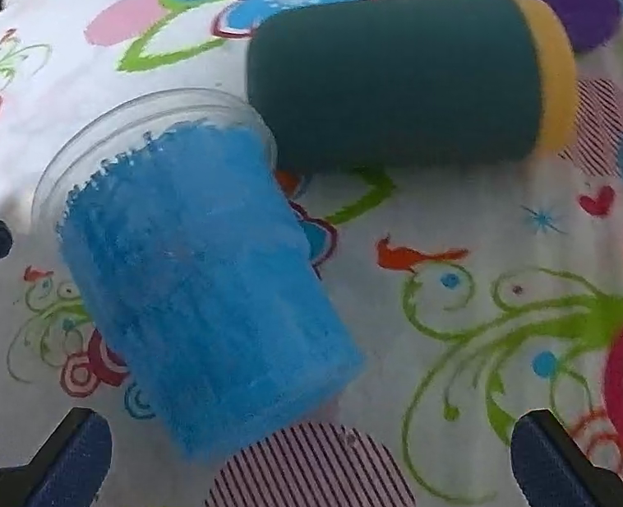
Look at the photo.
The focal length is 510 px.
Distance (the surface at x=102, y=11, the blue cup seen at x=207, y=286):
10.9 inches
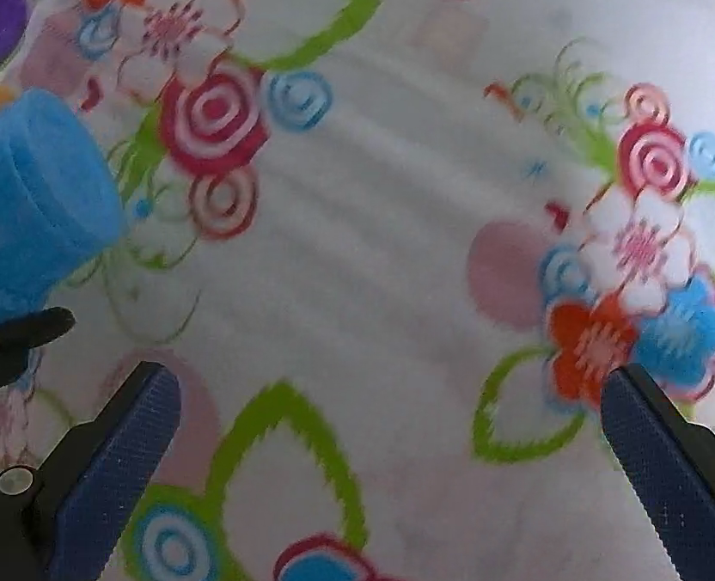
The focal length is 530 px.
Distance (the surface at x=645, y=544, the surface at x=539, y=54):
7.1 inches
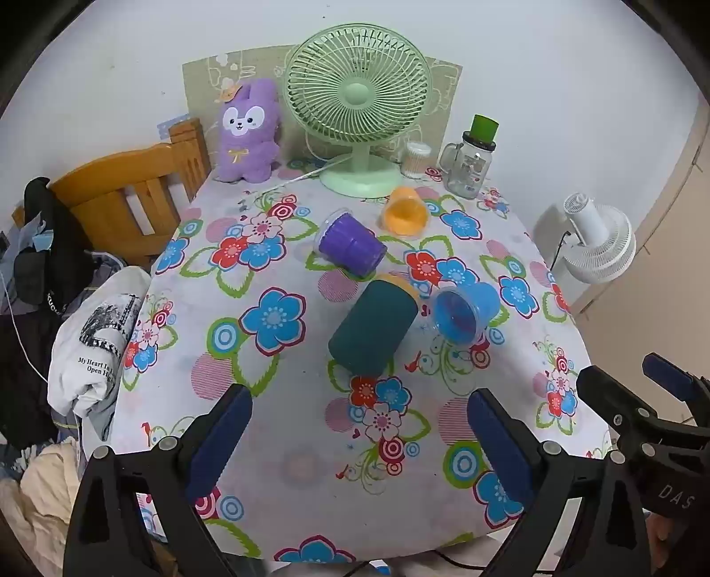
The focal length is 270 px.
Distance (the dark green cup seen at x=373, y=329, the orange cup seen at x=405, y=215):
9.2 inches
